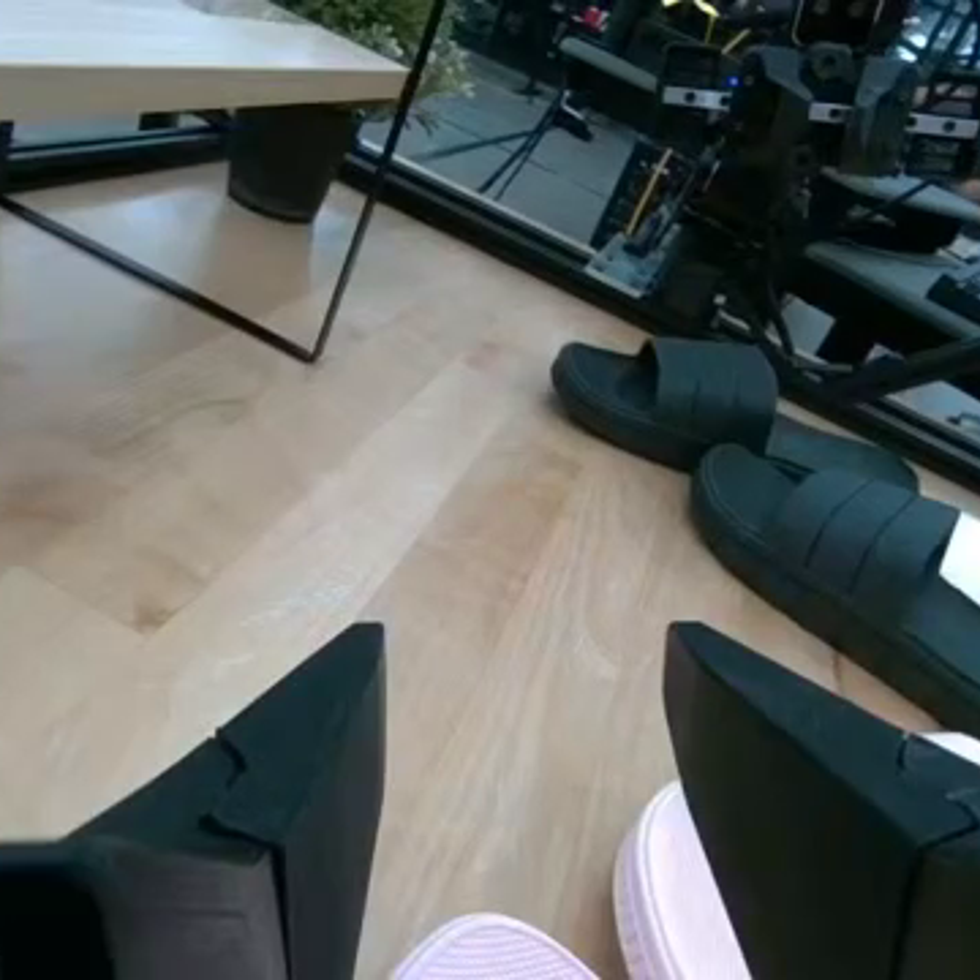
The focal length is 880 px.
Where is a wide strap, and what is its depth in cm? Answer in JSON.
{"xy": [714, 371], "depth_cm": 51.3}
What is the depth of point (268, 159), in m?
0.59
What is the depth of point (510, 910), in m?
0.24
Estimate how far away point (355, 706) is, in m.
0.08
